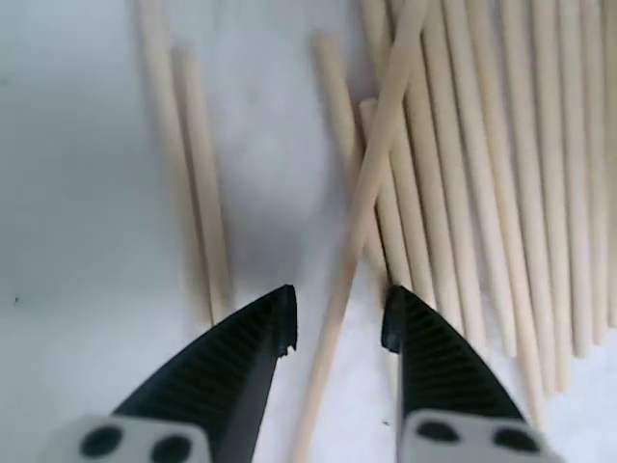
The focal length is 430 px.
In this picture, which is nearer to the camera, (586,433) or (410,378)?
(410,378)

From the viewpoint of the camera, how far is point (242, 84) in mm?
120

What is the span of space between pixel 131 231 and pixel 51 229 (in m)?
0.021

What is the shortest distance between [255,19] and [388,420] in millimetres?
133

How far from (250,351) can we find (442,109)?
0.282ft

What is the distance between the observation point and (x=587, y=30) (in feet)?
0.415

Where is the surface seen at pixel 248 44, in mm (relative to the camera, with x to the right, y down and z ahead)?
(-19, -51, 118)

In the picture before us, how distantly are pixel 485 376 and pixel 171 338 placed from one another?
0.090 meters

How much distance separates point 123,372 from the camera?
0.441 feet

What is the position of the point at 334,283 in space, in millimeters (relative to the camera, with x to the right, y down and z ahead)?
(5, 16, 137)

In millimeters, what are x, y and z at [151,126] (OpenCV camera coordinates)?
(-45, -29, 119)

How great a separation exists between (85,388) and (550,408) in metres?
0.159

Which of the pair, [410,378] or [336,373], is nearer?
[410,378]

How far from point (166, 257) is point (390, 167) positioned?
2.82 inches

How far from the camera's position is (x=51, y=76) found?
113 millimetres

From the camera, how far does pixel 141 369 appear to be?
0.442 feet

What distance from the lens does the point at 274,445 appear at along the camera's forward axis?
148 mm

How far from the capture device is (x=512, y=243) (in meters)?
0.141

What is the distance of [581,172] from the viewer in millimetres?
137

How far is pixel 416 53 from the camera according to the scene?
121 mm
